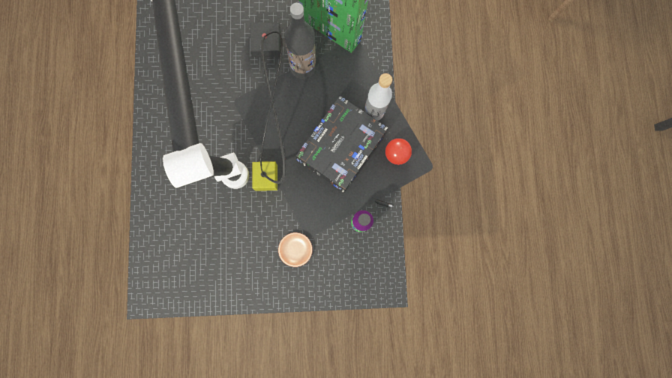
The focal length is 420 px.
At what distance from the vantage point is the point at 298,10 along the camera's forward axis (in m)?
0.942

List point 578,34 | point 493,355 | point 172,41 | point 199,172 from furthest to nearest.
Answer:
point 578,34 → point 493,355 → point 172,41 → point 199,172

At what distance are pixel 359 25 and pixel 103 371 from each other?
1.693 meters

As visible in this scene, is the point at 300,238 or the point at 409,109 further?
the point at 409,109

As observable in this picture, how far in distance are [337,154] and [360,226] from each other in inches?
8.26

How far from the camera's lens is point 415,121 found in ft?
6.364

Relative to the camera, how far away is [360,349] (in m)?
1.787

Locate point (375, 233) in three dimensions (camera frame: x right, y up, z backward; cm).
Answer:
(11.0, -12.5, -117.7)

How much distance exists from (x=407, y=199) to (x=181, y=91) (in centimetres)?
131.8

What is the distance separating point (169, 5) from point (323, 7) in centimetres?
43.9

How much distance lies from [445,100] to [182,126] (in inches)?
59.42

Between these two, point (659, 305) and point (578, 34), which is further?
point (578, 34)

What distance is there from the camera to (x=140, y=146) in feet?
3.911

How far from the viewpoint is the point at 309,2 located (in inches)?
44.89

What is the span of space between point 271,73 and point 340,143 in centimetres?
30.8

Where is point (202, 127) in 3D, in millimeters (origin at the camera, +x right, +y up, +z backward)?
(-384, 178, -1206)

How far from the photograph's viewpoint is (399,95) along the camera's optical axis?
6.415ft

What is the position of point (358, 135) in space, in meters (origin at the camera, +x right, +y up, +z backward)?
(0.063, 0.147, -1.152)

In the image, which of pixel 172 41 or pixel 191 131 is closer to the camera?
pixel 191 131

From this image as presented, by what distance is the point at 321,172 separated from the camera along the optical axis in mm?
1134

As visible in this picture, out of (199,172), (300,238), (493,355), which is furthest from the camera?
(493,355)

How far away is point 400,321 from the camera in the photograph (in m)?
1.809

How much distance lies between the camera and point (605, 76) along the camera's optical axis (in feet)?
6.563
